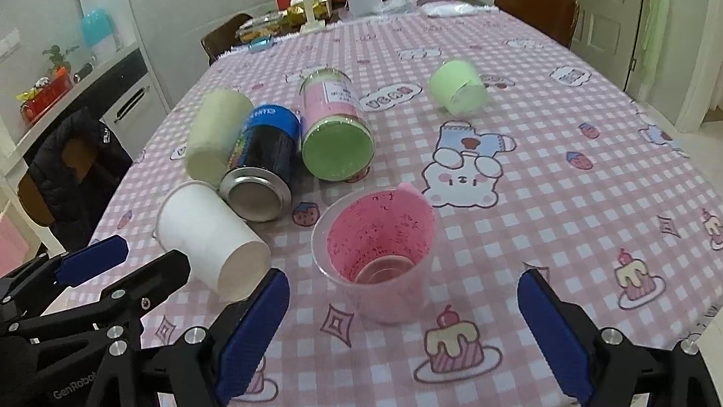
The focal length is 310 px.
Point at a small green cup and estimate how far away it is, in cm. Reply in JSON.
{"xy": [457, 88], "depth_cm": 32.2}
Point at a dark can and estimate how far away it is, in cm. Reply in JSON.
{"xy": [256, 188], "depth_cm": 23.3}
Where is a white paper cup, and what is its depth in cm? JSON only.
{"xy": [197, 224], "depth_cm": 19.0}
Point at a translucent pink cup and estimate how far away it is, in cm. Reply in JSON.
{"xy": [396, 233], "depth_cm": 20.1}
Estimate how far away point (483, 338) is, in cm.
17.7
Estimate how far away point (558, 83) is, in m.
0.412
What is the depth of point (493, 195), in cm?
26.6
